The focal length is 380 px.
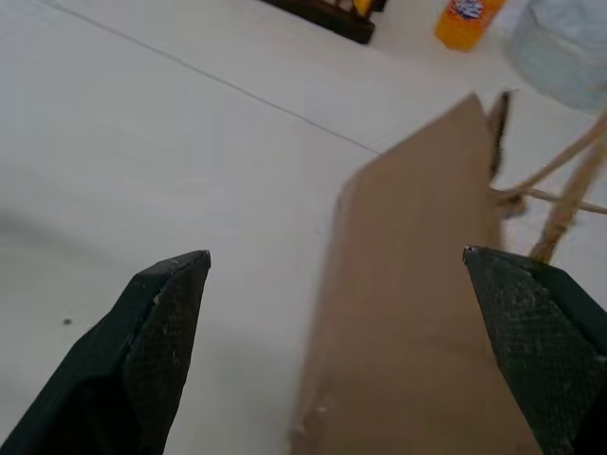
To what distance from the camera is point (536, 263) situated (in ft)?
0.26

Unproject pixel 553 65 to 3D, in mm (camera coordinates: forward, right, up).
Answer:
(502, 346, 219)

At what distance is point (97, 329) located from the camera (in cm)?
6.4

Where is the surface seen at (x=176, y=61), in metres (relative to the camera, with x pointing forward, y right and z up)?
(0.351, -0.116, 0.157)

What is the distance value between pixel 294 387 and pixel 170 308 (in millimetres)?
151

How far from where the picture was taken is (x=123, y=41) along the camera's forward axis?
34.6 cm

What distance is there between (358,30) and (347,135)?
17.9 cm

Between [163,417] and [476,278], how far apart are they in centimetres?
8.1

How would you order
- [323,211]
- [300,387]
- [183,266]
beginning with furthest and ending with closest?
[323,211]
[300,387]
[183,266]

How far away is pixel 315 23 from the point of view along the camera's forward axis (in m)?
0.45

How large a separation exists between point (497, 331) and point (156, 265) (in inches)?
3.16

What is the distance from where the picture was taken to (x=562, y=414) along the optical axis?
0.07m

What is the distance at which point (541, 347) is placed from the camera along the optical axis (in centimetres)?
7.1

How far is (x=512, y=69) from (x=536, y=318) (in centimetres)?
56.5

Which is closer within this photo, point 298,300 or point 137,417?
point 137,417

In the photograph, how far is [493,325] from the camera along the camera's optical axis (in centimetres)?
8.9

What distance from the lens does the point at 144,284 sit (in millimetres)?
73

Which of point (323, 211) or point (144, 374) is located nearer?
point (144, 374)

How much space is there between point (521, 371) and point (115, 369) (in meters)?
0.08

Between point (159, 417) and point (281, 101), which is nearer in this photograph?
point (159, 417)

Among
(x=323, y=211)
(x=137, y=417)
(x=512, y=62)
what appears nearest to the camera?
(x=137, y=417)

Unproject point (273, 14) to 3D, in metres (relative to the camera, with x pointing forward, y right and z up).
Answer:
(0.443, -0.030, 0.254)

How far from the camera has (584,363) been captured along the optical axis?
0.06 m
